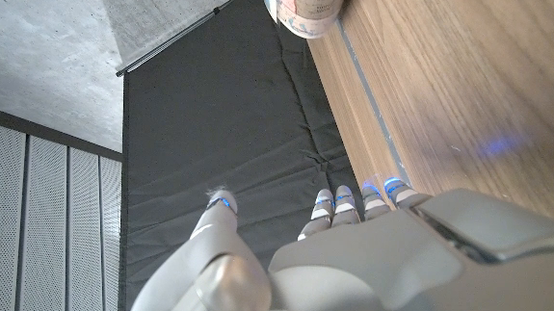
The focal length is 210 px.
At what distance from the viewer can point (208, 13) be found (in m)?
0.997

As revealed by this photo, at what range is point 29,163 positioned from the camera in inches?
47.66

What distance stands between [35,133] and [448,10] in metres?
1.899

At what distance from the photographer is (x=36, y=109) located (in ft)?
3.990

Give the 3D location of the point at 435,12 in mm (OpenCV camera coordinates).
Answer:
(106, -88, 146)

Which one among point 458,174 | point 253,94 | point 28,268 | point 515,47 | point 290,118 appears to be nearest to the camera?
point 515,47

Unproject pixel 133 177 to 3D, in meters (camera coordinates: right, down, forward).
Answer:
(-0.578, 0.085, 0.873)

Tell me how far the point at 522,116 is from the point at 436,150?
0.078 metres

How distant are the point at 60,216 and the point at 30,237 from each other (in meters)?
0.164

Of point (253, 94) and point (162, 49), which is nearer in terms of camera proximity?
point (253, 94)

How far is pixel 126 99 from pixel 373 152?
1.122 metres

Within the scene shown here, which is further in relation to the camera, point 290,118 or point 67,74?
point 67,74

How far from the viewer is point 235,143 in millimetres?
767

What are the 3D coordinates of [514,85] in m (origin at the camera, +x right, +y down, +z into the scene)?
(0.119, -0.032, 0.106)

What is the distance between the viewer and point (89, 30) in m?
0.943

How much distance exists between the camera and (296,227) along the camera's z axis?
0.623 meters

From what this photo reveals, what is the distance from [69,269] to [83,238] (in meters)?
0.170

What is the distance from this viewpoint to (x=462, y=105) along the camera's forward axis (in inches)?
5.57

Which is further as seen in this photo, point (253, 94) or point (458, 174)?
point (253, 94)

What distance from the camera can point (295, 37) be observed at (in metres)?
0.795

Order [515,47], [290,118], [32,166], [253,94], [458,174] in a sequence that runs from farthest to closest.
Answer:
[32,166]
[253,94]
[290,118]
[458,174]
[515,47]

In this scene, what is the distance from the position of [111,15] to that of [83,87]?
0.462 metres

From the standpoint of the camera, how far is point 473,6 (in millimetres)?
118
